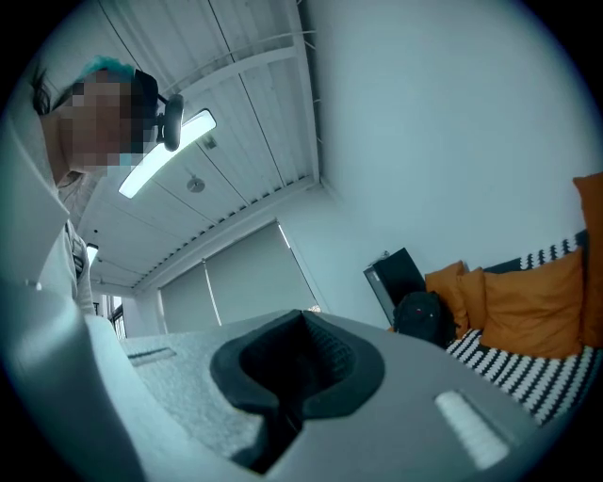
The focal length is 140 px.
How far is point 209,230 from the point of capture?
2468mm

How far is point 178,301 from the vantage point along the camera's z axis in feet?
7.25

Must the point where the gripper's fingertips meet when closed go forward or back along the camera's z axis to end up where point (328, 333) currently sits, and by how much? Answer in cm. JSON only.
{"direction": "back", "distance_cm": 3.0}

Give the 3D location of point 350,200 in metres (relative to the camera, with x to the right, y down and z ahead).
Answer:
(0.748, -0.597, 2.095)

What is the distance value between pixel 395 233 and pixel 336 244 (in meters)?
0.86

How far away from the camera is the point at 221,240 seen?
245.4cm

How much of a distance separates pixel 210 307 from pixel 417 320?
9.274 feet

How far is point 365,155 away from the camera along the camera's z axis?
130.4cm

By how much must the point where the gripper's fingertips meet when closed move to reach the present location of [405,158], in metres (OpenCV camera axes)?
(0.823, -0.689, 0.773)

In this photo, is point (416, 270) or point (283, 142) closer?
point (416, 270)

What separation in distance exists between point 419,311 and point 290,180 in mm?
2513

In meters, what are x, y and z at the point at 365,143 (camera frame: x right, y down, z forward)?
(0.637, -0.966, 1.199)

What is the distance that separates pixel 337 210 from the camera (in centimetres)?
231.3

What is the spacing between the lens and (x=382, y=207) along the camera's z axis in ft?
4.76

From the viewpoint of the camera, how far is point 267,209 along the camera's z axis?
2510mm

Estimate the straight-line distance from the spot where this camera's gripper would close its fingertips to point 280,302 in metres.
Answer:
2.12

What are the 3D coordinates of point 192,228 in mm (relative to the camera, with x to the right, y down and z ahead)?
(-1990, -203, 2215)

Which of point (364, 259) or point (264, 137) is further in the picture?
point (364, 259)

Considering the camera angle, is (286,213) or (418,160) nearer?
(418,160)

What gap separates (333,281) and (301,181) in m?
1.85

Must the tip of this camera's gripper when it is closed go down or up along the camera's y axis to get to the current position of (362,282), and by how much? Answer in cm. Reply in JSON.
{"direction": "down", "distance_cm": 54.7}

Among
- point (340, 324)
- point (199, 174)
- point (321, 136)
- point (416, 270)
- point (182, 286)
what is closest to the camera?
point (340, 324)

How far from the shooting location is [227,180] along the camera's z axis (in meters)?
1.86

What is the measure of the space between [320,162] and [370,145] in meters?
1.28

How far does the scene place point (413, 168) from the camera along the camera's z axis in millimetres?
862

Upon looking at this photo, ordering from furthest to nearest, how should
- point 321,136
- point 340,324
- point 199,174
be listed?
point 321,136, point 199,174, point 340,324

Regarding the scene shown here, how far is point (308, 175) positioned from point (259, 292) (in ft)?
7.29
